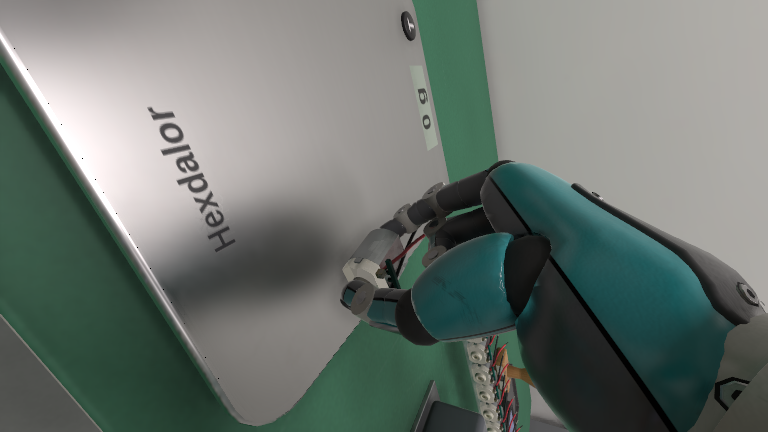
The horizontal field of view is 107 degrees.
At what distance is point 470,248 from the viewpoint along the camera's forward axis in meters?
0.061

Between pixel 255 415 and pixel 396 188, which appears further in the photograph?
pixel 396 188

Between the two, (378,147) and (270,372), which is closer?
(270,372)

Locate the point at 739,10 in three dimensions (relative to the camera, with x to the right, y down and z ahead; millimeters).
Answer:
(450, -260, 360)

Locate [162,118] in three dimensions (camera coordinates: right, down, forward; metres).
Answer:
(-0.057, -0.025, 0.073)

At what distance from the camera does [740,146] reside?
1.338ft

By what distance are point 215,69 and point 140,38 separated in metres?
0.018

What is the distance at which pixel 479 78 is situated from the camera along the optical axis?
0.453m

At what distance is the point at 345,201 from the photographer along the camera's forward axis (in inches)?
5.20

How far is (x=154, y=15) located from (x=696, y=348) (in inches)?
4.85

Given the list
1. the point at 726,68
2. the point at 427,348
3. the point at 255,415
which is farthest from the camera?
the point at 726,68

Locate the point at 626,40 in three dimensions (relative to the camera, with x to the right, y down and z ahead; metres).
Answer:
(0.356, -0.258, 0.418)

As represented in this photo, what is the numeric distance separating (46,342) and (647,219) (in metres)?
0.688

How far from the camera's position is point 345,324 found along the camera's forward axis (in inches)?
5.02

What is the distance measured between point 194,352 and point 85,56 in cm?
7.4

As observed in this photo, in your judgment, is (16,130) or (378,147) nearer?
(16,130)

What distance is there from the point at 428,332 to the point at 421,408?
0.196 meters

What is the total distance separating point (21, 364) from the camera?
21.72 inches

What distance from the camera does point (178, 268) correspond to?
7.4 cm

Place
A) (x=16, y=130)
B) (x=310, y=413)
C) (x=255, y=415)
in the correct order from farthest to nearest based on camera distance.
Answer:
(x=310, y=413) → (x=255, y=415) → (x=16, y=130)

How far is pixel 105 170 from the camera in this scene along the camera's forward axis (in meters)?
0.063

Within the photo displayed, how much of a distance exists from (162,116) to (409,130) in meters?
0.144

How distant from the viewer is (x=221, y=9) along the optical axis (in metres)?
0.087
